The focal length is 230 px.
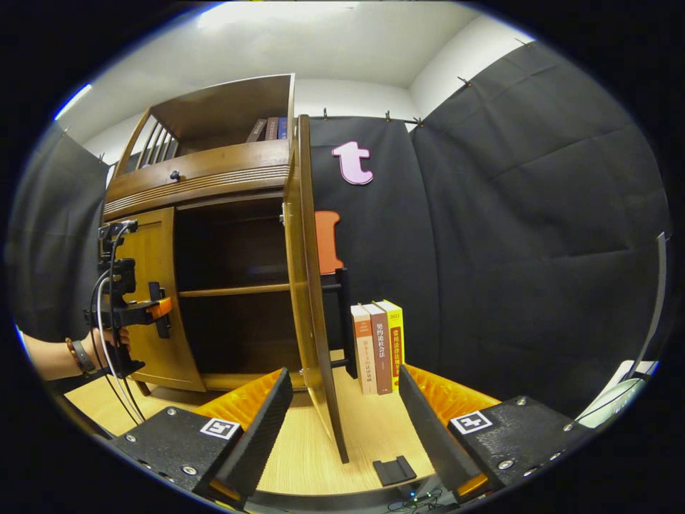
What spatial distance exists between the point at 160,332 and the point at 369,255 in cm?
90.4

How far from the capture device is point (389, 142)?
3.811 ft

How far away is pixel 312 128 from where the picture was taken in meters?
1.097

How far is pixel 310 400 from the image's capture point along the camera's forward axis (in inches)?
20.29

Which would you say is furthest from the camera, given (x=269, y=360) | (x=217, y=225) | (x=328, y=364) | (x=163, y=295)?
(x=217, y=225)

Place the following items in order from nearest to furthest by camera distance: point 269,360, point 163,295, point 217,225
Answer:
point 163,295 < point 269,360 < point 217,225

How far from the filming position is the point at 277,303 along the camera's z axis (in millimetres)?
801

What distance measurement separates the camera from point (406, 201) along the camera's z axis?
43.80 inches

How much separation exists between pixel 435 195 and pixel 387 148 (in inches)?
16.02

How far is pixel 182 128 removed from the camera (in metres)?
0.710

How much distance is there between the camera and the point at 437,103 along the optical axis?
1.511m

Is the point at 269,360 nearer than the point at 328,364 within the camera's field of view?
No

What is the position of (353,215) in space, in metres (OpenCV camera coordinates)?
(0.053, -0.227, 1.077)

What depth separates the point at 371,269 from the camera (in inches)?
41.73

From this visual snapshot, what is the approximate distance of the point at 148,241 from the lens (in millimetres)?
415

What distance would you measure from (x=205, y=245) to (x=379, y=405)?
818 millimetres

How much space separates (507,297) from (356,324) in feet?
2.017

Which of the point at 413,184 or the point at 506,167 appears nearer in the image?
the point at 506,167

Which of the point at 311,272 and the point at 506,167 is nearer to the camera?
the point at 311,272

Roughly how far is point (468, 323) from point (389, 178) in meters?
0.902

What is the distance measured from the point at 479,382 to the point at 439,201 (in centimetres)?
102.1

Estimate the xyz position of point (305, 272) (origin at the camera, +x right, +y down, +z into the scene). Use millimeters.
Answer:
(-33, 16, 203)

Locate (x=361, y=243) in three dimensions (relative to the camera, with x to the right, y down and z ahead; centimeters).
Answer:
(8.9, -7.0, 106.7)
